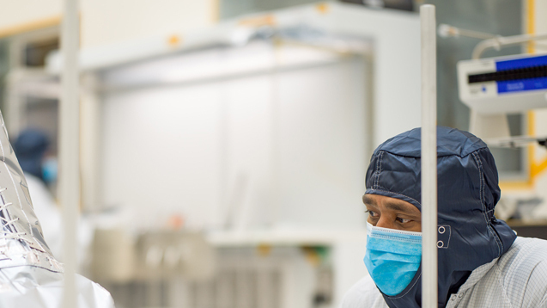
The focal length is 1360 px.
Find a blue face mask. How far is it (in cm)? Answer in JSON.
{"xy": [392, 258], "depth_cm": 226.7}
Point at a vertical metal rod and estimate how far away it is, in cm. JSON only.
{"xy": [429, 255], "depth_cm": 187.1}
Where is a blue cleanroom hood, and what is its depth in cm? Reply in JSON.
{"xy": [452, 208], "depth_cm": 226.9}
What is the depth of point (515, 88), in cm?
295.8
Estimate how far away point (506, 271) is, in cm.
231.4
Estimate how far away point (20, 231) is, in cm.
211.9
